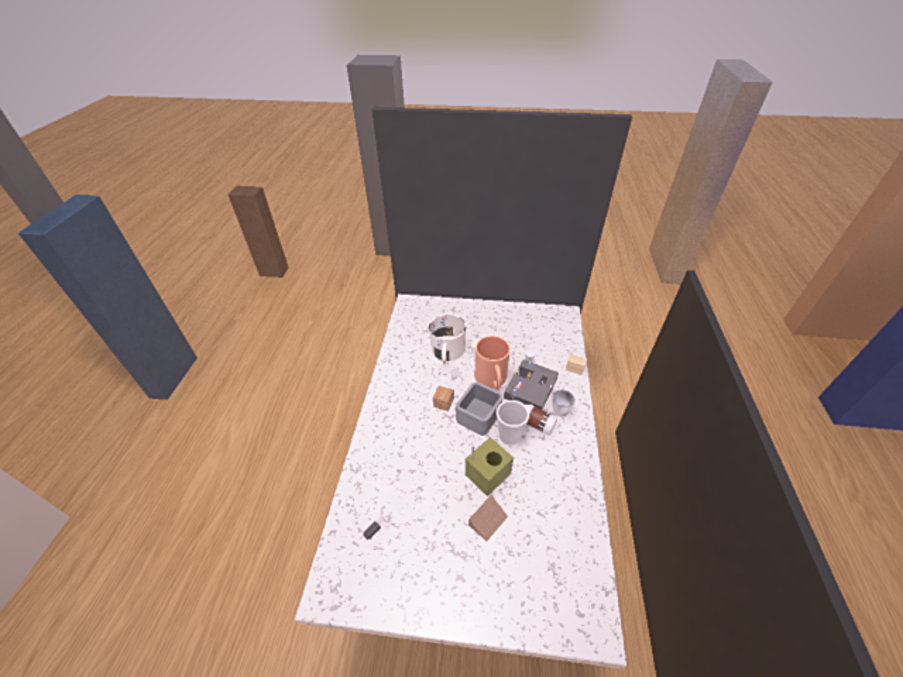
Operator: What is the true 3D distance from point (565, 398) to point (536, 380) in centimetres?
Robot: 8.1
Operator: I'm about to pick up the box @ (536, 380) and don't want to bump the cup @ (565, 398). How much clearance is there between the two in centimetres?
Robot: 1.4
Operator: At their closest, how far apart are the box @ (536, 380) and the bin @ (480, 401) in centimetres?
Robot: 2.9
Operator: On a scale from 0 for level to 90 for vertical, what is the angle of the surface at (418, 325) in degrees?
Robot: 0
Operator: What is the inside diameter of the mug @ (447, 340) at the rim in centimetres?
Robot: 9.1
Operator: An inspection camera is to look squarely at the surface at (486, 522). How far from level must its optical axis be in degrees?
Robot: 56
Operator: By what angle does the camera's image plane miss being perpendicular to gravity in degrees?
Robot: 45
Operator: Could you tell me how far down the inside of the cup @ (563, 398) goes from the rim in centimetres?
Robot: 4.3
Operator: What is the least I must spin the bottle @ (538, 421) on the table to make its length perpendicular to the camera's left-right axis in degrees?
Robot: 57
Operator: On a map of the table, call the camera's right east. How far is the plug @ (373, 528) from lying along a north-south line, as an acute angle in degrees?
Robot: 42
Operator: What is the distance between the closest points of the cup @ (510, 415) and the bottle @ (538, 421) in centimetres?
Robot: 1.3
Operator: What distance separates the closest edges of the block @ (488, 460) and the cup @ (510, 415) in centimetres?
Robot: 3.6
